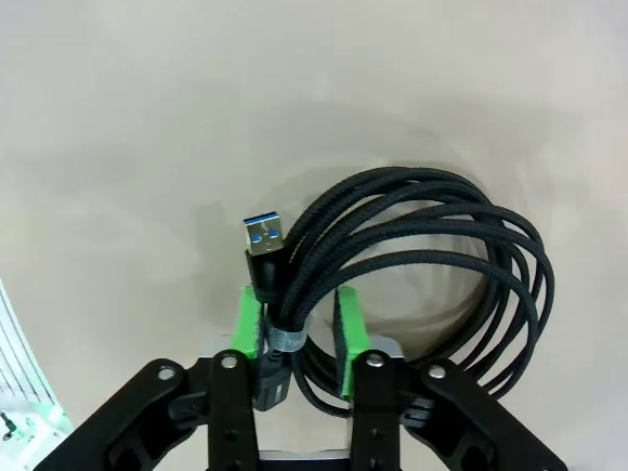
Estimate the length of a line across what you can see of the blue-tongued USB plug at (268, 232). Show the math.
Real size ≈ 1.2 cm
Edges: (247, 236), (282, 231)
Size in the image = sqrt((282 - 247)^2 + (236 - 231)^2) = 35 px
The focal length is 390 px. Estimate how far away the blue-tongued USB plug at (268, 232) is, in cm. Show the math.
Depth = focal length * real size / size in the image = 390 * 1.2 / 35 = 13.4 cm
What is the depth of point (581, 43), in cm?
13.0
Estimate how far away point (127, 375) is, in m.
0.215
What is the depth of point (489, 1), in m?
0.131
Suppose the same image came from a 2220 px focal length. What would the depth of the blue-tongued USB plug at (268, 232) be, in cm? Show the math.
Depth = focal length * real size / size in the image = 2220 * 1.2 / 35 = 76.1 cm
